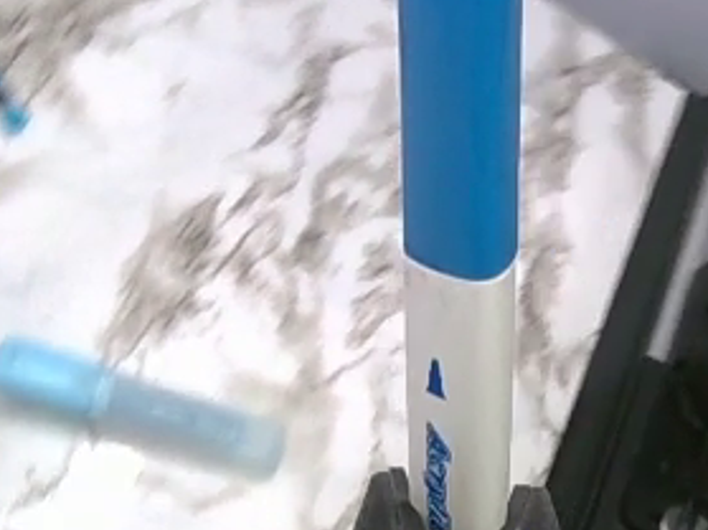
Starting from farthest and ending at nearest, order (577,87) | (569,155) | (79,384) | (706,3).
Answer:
1. (706,3)
2. (577,87)
3. (569,155)
4. (79,384)

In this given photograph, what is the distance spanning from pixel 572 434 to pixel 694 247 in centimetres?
18.0

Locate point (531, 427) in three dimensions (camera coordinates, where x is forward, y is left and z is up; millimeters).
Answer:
(491, -89, -82)

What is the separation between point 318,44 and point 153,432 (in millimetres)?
269

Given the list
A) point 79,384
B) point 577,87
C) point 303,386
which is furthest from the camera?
point 577,87

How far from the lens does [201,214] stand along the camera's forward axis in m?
0.504

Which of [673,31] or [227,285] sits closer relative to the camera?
[227,285]

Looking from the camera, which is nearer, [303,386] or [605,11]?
[303,386]

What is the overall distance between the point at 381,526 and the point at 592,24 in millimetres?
691

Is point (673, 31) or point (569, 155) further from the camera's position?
point (673, 31)

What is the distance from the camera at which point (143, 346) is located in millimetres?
454

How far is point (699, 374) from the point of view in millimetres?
508

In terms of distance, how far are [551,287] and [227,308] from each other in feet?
0.597

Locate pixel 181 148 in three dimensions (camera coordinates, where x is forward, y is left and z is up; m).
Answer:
(0.523, 0.083, 0.056)

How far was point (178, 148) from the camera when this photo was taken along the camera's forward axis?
522 millimetres

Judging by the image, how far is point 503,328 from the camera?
0.375ft

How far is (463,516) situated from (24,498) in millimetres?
318

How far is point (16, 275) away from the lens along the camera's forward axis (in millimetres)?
455

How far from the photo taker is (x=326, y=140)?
21.91 inches

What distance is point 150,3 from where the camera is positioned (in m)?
0.572

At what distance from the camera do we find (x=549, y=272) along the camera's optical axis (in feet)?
1.819

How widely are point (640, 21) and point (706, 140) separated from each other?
0.115 m

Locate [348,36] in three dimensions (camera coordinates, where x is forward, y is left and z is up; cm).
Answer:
(60.9, 0.1, 13.2)
